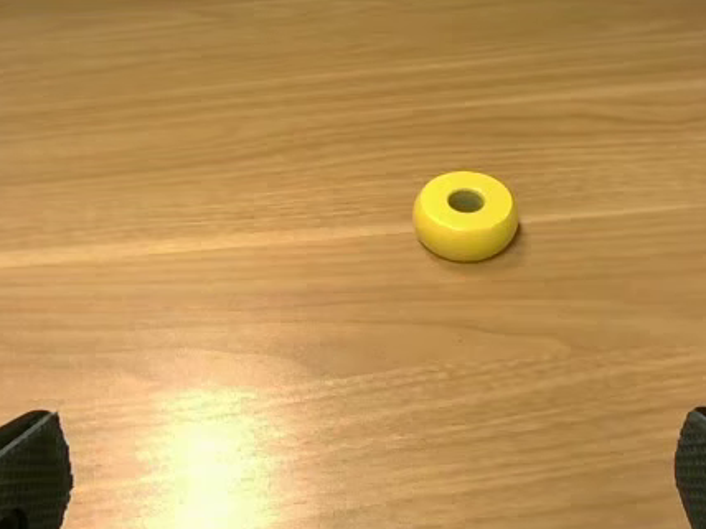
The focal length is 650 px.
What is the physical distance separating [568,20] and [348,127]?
0.206 meters

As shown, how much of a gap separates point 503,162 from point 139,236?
193mm

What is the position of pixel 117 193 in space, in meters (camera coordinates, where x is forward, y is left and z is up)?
(0.344, 0.125, 0.038)

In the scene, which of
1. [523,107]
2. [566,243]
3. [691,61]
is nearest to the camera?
[566,243]

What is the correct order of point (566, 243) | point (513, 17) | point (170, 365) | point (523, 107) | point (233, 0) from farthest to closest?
point (233, 0), point (513, 17), point (523, 107), point (566, 243), point (170, 365)

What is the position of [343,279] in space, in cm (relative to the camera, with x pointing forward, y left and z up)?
(29.2, 0.4, -0.6)

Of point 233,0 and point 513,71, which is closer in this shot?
point 513,71

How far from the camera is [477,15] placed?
472 millimetres

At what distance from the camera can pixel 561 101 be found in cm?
38.5

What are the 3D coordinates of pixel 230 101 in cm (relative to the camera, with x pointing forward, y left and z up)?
(40.4, 7.8, 10.3)

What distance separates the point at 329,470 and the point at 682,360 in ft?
0.467

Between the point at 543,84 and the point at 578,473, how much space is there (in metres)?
0.260

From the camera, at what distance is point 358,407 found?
24.5 cm

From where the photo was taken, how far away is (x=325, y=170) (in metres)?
0.348

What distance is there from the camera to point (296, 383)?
0.835 feet

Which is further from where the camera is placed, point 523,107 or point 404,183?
point 523,107

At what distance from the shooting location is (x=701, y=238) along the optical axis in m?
0.297

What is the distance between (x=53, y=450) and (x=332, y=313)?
20.0cm

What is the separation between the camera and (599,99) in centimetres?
38.5

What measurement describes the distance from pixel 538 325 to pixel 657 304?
0.174 feet

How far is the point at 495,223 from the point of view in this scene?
284 millimetres

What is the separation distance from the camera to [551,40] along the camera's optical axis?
1.440 feet

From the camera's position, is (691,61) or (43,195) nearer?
(43,195)
